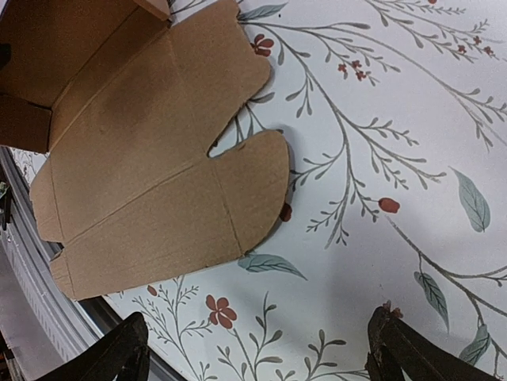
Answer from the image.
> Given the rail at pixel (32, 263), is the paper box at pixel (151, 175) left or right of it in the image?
Right.
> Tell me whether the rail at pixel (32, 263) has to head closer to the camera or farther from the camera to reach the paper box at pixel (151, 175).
Closer.
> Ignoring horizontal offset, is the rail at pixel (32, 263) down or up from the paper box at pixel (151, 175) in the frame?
Down.
